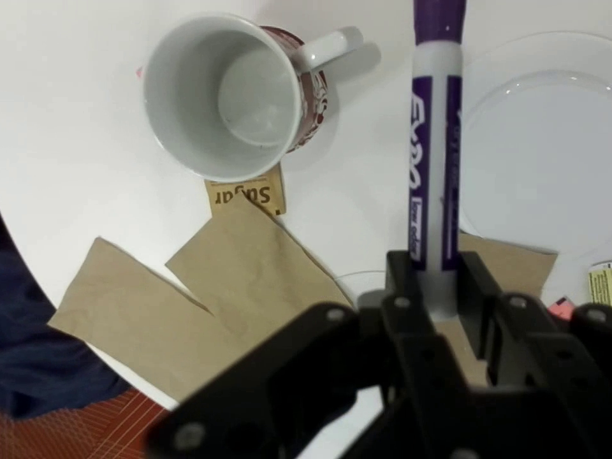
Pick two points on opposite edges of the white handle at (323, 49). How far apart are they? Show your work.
Real size ~ 4.1 cm
Edges: (294, 65), (359, 30)
Size in pixels = sqrt((359 - 294)**2 + (65 - 30)**2) = 74 px
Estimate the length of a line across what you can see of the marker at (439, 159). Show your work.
Real size ~ 1.6 cm
Edges: (411, 159), (459, 160)
Size in pixels = sqrt((459 - 411)**2 + (160 - 159)**2) = 48 px
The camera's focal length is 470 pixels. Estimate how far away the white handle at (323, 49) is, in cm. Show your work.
Depth = focal length * real size / size in pixels = 470 * 4.1 / 74 = 26.0 cm
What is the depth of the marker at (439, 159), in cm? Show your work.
Depth = focal length * real size / size in pixels = 470 * 1.6 / 48 = 15.7 cm
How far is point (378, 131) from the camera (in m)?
0.349
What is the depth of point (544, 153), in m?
0.340
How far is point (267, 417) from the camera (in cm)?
8.8
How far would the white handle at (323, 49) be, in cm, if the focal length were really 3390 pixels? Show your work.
Depth = focal length * real size / size in pixels = 3390 * 4.1 / 74 = 187.8 cm
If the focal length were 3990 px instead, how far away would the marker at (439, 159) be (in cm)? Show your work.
Depth = focal length * real size / size in pixels = 3990 * 1.6 / 48 = 133.0 cm
